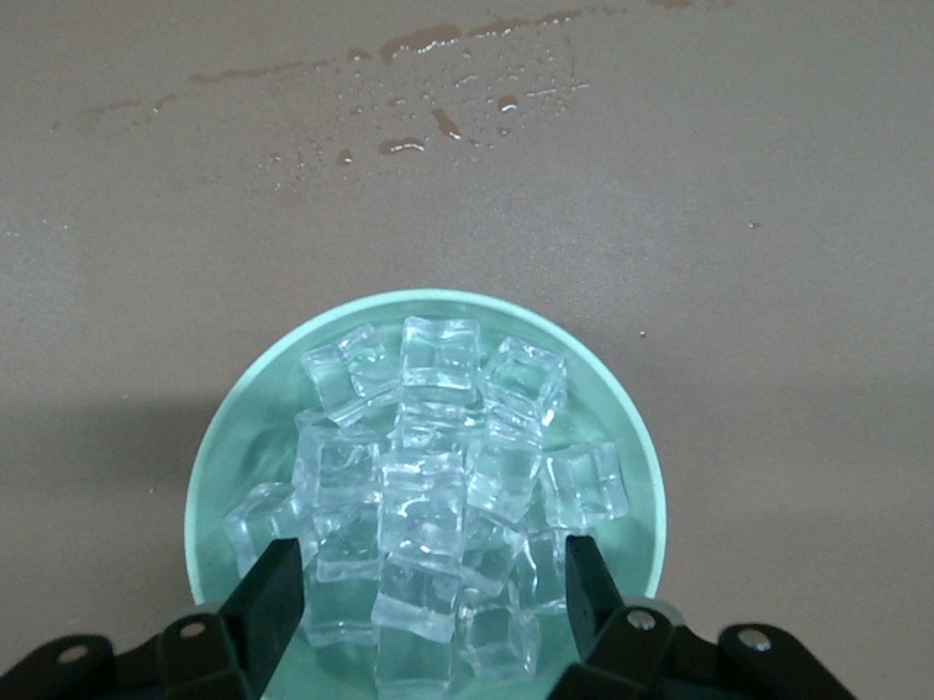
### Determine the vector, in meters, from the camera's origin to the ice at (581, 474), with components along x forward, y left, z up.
[0.174, -0.034, -0.038]

